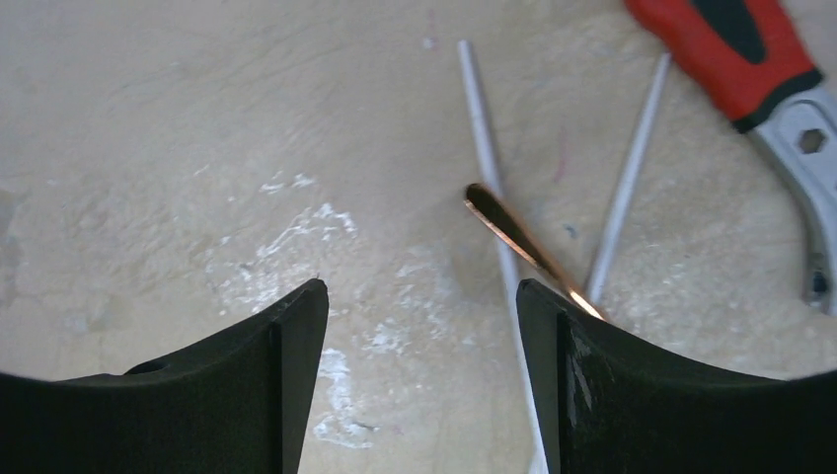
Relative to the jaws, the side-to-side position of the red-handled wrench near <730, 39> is 106 millimeters right.
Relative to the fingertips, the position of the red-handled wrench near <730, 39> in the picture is higher.
